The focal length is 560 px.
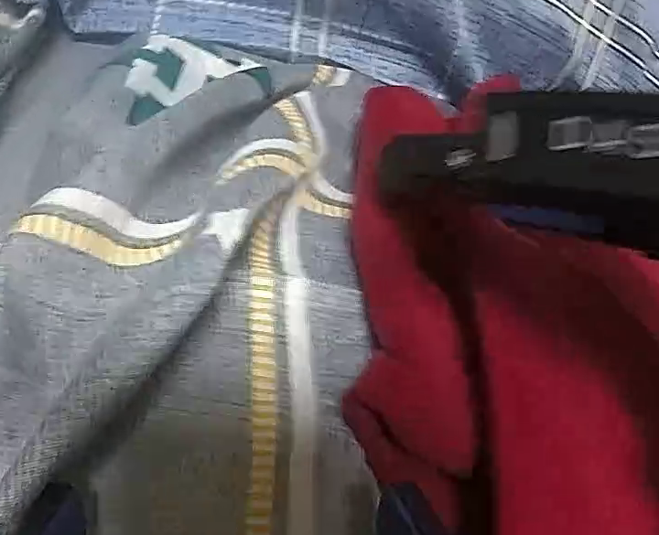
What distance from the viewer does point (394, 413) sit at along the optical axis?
15.0 cm

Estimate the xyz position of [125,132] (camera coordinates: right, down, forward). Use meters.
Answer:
(-0.066, -0.047, 0.181)

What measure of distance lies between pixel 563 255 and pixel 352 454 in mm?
98

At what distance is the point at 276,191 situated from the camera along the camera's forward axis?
0.188 m

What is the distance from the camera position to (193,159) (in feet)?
0.630

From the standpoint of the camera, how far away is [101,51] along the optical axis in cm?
25.5

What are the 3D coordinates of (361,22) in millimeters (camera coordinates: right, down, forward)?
(21, -129, 283)

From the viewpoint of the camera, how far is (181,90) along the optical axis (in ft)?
0.771

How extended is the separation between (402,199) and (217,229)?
58 mm

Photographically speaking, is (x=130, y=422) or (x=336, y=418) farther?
(x=336, y=418)

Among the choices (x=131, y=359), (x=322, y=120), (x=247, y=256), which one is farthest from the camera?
(x=322, y=120)

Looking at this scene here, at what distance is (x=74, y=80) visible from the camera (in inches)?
9.01

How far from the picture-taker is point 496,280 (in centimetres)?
17.3

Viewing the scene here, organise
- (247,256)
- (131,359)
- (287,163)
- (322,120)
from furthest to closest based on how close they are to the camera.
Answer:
(322,120), (287,163), (247,256), (131,359)

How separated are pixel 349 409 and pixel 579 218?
0.079m

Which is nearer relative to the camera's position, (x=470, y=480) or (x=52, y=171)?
(x=470, y=480)

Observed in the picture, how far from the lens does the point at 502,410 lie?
0.148 m

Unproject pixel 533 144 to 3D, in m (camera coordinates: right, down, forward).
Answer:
(0.048, -0.029, 0.127)

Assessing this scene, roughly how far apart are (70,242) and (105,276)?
0.047 feet

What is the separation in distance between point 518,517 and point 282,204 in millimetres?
121

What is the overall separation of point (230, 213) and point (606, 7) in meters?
0.251

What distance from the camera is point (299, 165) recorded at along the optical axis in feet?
0.666

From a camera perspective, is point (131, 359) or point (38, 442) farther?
point (131, 359)
